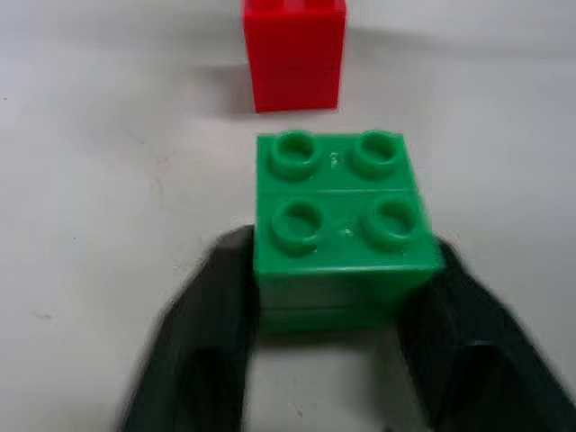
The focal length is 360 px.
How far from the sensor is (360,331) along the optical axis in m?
0.087

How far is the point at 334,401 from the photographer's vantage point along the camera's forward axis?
0.261ft

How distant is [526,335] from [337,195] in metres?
0.043

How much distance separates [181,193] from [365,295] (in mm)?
68

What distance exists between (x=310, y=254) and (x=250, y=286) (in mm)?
20

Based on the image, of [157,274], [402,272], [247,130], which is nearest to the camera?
[402,272]

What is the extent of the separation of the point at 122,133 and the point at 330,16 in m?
0.082

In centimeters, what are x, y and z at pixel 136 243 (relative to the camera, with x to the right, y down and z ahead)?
(-4.5, 0.8, 10.4)

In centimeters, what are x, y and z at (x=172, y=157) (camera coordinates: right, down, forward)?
(-4.0, -2.1, 12.2)

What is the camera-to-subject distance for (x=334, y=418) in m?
0.078

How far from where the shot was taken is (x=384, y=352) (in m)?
0.084

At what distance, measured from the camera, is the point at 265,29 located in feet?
0.342

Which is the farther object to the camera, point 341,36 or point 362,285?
point 341,36

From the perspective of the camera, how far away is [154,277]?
0.097 m

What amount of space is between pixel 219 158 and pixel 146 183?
0.025 m

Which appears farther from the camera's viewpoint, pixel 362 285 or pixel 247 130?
pixel 247 130

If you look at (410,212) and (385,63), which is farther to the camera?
(385,63)

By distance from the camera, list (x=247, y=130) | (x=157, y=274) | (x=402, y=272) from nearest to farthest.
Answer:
(x=402, y=272)
(x=157, y=274)
(x=247, y=130)

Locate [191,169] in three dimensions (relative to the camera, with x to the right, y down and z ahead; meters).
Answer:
(-0.032, -0.016, 0.118)

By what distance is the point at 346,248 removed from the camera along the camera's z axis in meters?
0.069

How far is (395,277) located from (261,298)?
2.8cm

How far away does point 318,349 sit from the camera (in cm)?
8.5

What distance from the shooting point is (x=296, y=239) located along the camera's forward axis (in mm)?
66
